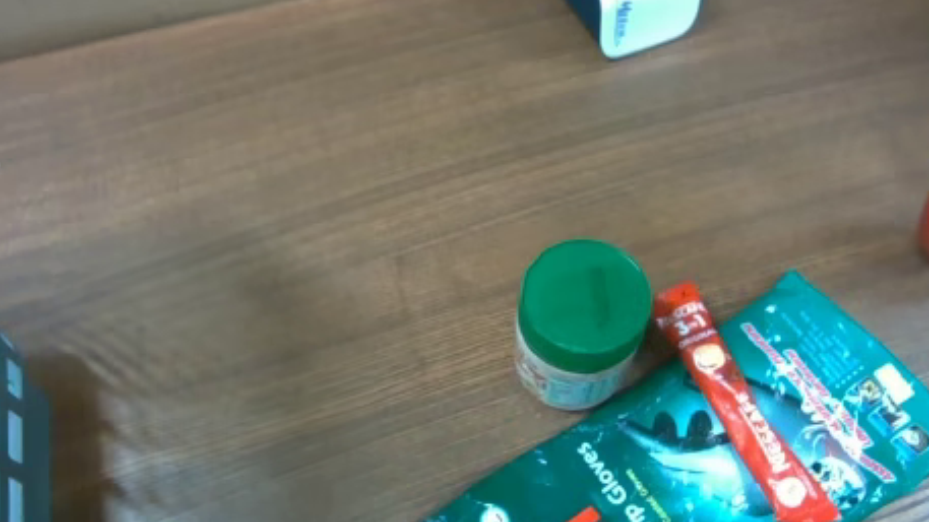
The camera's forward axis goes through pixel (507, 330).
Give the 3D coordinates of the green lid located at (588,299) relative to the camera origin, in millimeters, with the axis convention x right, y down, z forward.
41, -15, 327
